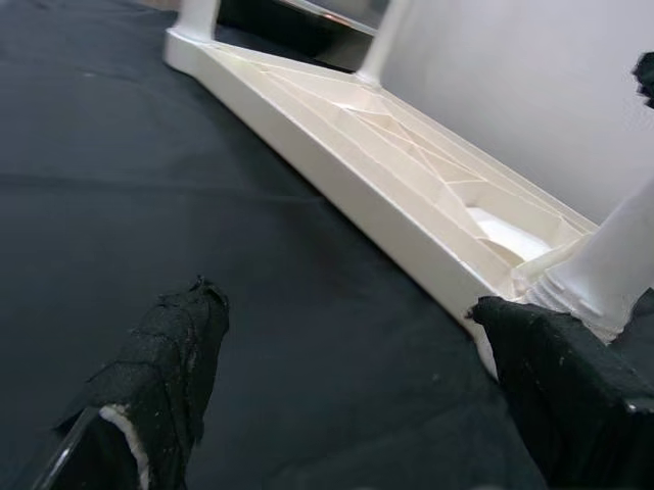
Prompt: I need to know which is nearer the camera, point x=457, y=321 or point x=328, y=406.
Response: point x=328, y=406

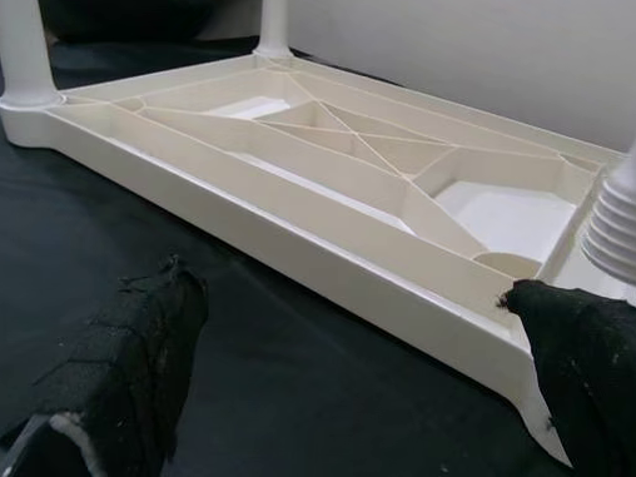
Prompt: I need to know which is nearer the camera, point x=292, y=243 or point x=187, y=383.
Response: point x=187, y=383

